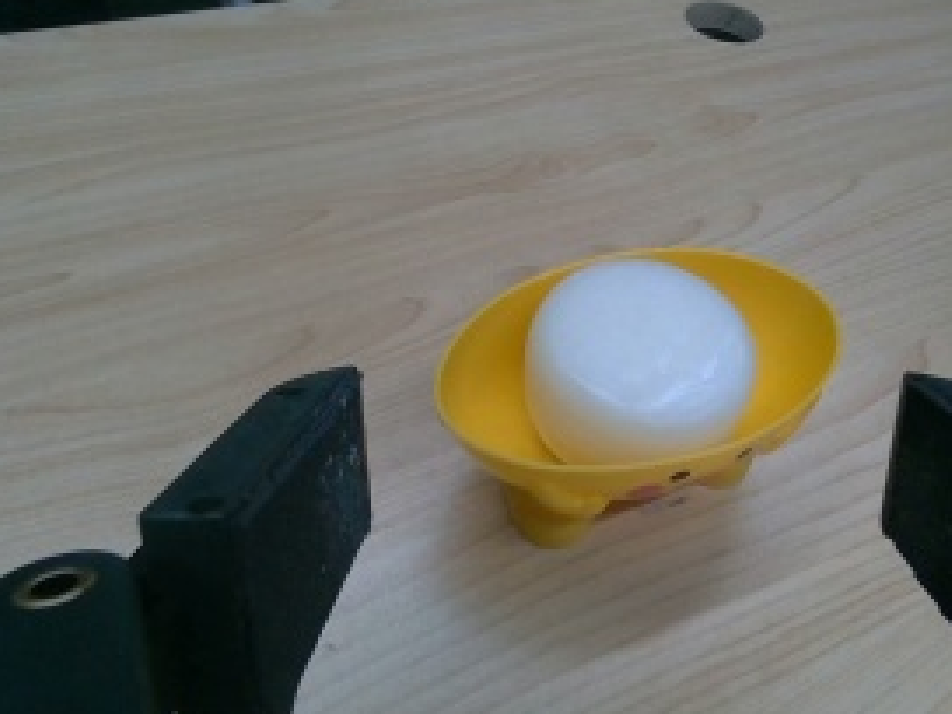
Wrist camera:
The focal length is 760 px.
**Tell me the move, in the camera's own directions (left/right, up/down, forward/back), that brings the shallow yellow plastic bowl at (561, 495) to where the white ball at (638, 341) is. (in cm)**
2.1 cm right; 4.1 cm up; 0.5 cm forward

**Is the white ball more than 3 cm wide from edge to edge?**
yes

